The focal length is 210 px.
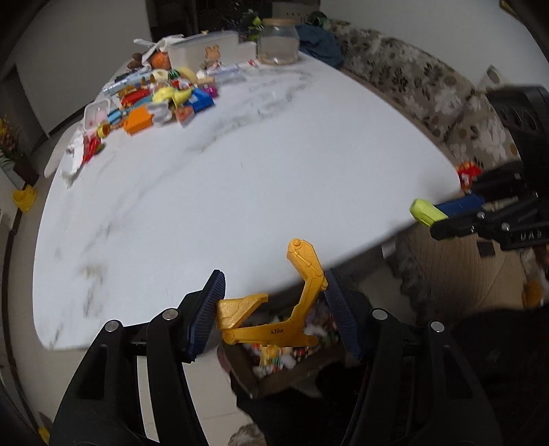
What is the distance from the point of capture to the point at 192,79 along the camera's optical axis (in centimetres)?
39.2

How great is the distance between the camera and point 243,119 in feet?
1.040

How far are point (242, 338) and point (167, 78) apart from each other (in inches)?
21.36

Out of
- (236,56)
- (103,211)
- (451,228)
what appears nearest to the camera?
(451,228)

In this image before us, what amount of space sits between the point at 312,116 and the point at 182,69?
0.349m

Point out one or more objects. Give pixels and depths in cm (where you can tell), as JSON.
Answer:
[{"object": "white box", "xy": [202, 51], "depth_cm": 38.8}, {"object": "white marble table", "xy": [240, 178], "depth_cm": 24.9}, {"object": "glass jar", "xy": [278, 41]}, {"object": "floral sofa", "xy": [429, 93], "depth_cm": 86.5}]

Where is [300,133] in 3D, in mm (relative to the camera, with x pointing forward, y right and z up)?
(298, 36, 136)

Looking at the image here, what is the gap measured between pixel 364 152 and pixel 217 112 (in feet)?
0.845

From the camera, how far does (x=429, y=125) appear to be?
990 mm

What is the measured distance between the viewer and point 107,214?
0.219m

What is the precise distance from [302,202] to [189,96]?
295 mm

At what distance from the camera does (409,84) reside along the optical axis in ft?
3.195

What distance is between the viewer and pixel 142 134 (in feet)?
1.002

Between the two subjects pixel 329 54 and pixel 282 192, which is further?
pixel 329 54

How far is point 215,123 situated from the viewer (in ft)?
1.019

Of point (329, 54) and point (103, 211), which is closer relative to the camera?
point (103, 211)

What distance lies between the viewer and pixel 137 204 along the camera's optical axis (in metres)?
0.228

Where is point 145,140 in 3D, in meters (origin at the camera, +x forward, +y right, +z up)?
(0.296, -0.226, 0.144)
